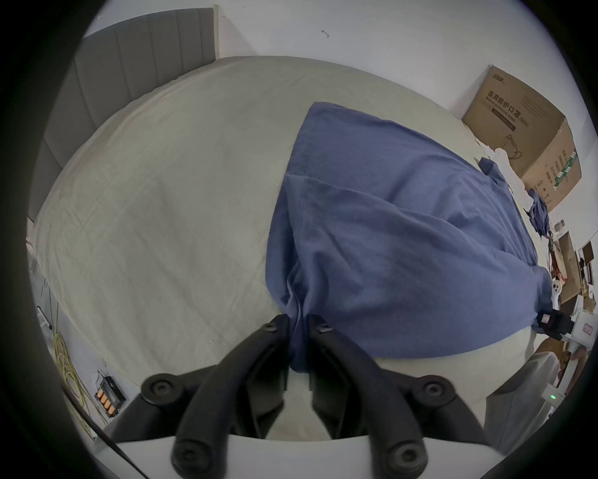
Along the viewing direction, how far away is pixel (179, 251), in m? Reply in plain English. Pixel (179, 251) has a depth from the camera of 0.123 m.
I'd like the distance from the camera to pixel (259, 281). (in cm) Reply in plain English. The z-distance from the camera to pixel (259, 281) is 12.2 cm.
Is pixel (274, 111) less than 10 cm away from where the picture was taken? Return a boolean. false
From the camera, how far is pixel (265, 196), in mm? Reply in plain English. Along the camera's viewing axis, pixel (265, 196) is 157 mm out.
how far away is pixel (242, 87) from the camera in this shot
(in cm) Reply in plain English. Measured from the camera, pixel (242, 87) is 29.5 cm away.
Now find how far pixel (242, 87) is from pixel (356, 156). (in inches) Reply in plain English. Pixel (356, 156) and pixel (242, 87) sit about 12.5 in from each other.
